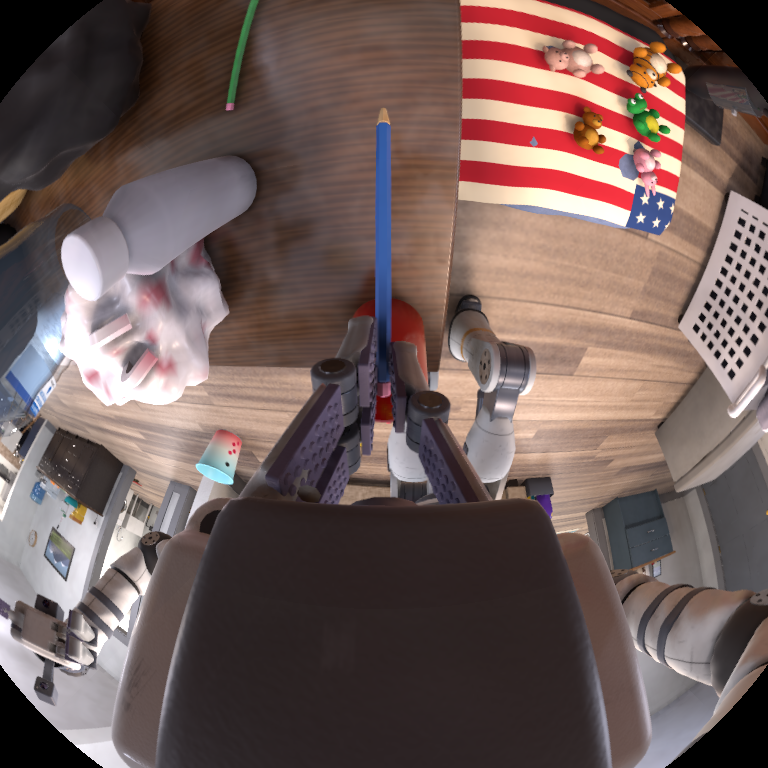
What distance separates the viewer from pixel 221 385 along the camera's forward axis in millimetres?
1197

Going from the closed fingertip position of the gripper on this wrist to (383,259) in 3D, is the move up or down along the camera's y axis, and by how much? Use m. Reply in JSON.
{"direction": "up", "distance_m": 0.057}

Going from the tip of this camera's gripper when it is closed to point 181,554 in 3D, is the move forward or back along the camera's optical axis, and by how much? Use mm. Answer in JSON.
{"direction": "back", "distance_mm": 100}

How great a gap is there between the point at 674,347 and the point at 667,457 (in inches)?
29.34

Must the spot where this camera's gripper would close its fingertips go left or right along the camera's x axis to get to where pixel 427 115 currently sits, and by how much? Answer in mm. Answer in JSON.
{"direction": "right", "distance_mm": 39}

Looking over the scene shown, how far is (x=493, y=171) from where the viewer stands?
1.406 ft

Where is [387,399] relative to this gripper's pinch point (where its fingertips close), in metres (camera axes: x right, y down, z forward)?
(0.004, 0.022, 0.194)

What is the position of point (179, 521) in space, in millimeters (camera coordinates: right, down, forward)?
(-2220, 1493, 2306)

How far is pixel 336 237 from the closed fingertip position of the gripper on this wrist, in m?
0.207

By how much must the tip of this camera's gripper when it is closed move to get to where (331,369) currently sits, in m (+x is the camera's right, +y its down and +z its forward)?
(-0.016, 0.000, -0.044)

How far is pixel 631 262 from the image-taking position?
0.606 metres

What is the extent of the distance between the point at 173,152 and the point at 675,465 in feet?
7.078

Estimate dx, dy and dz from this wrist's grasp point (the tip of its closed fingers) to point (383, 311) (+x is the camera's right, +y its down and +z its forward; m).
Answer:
(0.000, -0.031, 0.008)

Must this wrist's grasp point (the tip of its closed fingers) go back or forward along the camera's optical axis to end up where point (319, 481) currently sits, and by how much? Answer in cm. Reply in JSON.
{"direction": "back", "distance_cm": 4.8}

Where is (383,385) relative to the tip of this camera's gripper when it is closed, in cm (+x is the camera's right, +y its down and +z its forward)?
(0.0, 0.6, 1.7)

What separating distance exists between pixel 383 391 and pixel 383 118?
0.158 metres

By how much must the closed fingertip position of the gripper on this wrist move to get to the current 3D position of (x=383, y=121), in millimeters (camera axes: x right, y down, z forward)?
(0, -142, -20)

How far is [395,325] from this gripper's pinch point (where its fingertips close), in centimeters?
15.5

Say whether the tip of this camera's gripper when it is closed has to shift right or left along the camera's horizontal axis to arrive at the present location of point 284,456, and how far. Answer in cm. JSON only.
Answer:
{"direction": "left", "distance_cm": 2.1}

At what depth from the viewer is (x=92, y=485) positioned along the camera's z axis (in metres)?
2.076
